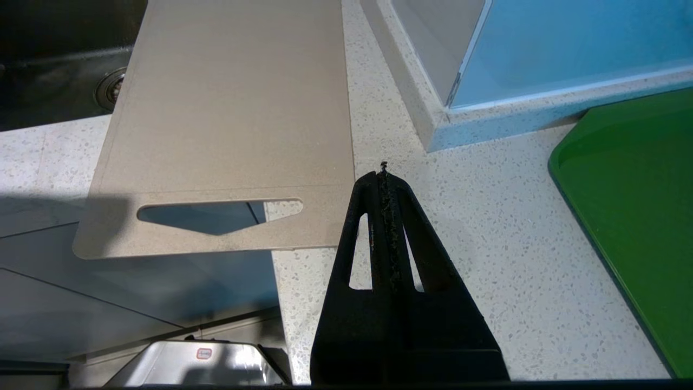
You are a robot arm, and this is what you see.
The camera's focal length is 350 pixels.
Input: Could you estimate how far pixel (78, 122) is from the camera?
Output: 378 mm
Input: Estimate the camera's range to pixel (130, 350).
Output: 1067 mm
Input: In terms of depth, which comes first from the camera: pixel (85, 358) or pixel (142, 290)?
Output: pixel (142, 290)
